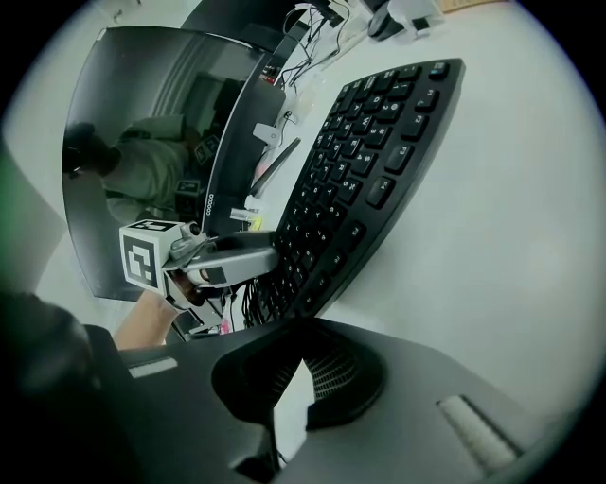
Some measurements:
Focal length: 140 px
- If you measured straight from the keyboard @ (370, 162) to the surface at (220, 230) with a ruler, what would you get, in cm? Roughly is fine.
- Roughly 35 centimeters
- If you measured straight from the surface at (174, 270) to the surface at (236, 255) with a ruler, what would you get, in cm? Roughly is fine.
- Roughly 8 centimeters
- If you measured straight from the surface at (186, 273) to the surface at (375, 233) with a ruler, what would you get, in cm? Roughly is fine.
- Roughly 19 centimeters
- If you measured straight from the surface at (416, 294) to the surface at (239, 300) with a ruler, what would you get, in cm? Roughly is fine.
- Roughly 46 centimeters
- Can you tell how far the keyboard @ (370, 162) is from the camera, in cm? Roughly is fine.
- Roughly 7 centimeters
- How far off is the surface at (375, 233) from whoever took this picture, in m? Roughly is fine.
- Roughly 0.08 meters
